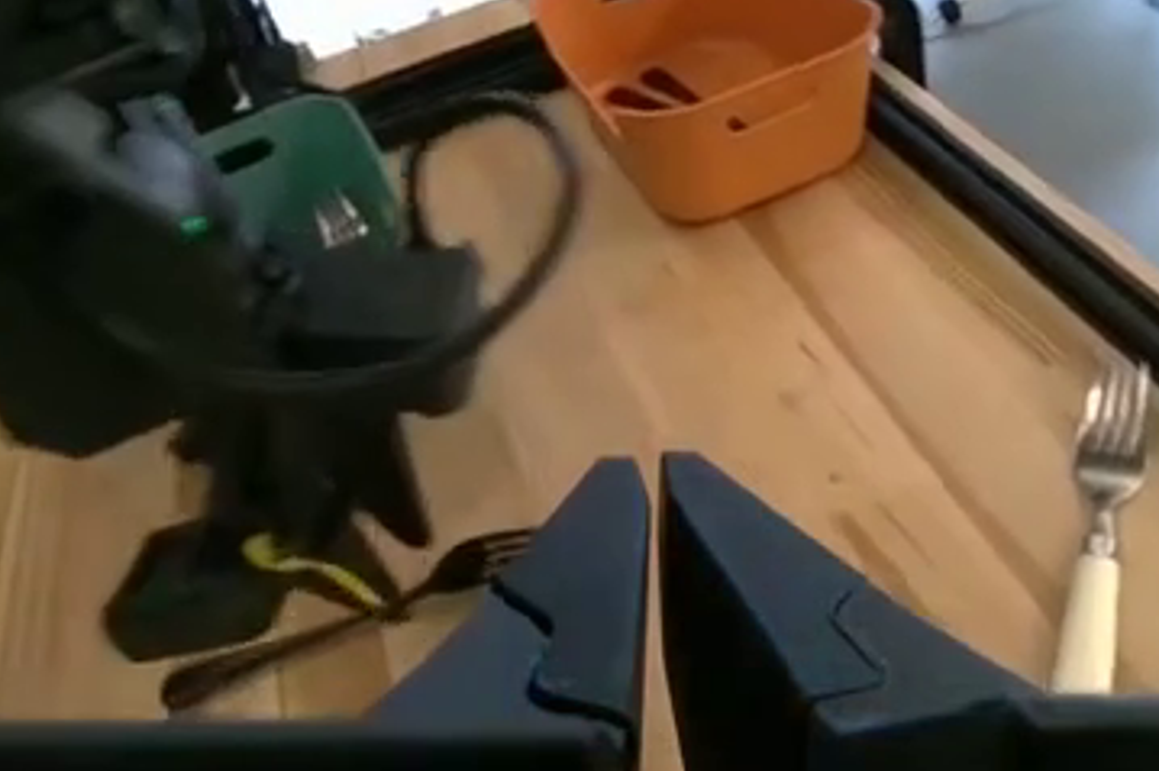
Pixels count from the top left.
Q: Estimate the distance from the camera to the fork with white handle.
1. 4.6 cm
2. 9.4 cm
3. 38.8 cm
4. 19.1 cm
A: 3. 38.8 cm
